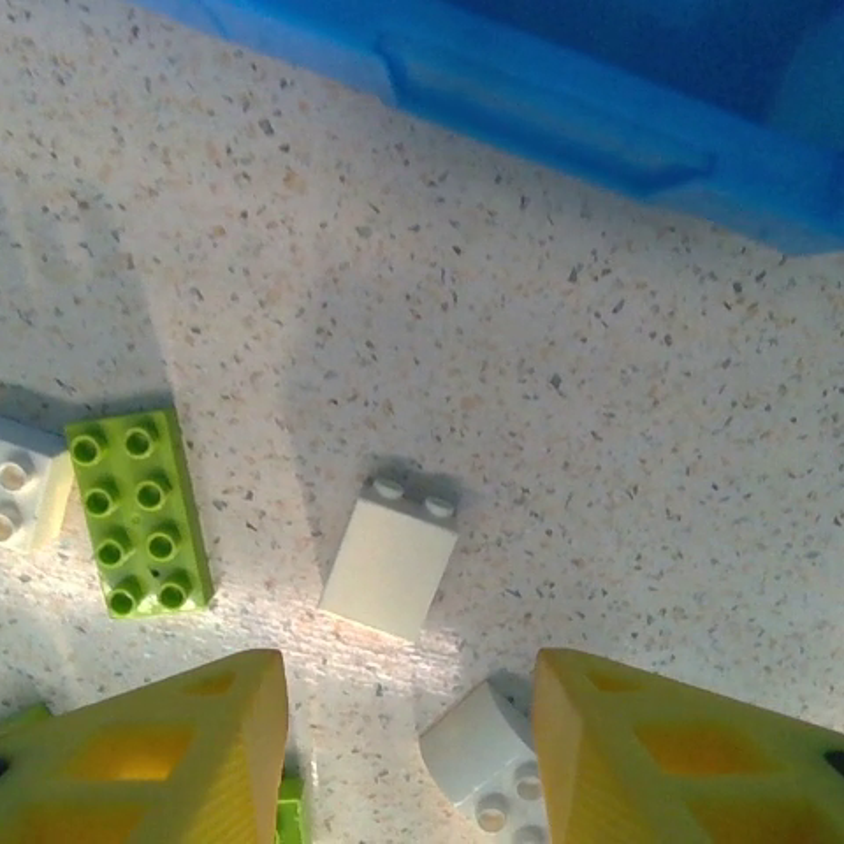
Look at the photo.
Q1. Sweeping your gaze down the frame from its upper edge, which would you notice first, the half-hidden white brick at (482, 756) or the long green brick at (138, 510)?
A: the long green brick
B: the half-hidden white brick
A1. A

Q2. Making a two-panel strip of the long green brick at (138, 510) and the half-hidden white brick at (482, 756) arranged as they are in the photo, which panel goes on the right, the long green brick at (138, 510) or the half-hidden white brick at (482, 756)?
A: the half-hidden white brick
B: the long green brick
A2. A

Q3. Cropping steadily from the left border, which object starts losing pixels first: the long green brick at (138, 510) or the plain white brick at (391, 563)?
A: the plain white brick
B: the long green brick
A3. B

